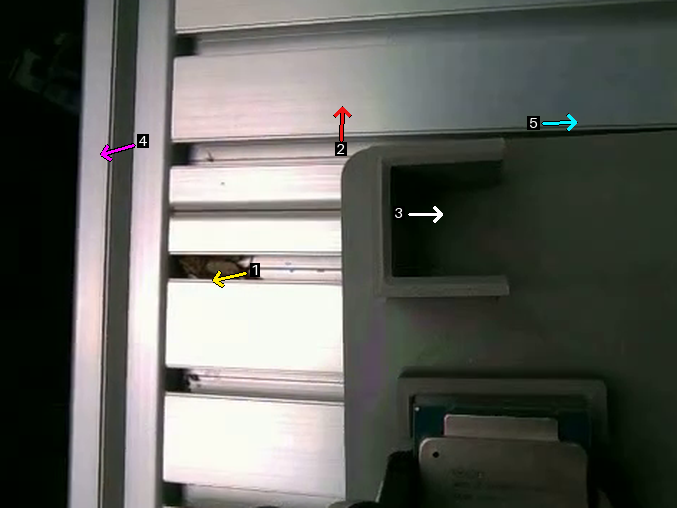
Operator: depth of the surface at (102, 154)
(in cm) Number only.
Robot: 20
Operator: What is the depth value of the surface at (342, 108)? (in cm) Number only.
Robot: 19
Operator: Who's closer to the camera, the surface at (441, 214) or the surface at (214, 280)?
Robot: surface at (441, 214)
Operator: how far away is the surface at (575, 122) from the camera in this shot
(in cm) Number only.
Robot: 17
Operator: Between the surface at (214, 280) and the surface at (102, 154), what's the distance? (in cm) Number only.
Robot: 6
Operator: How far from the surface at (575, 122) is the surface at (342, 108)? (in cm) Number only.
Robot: 7
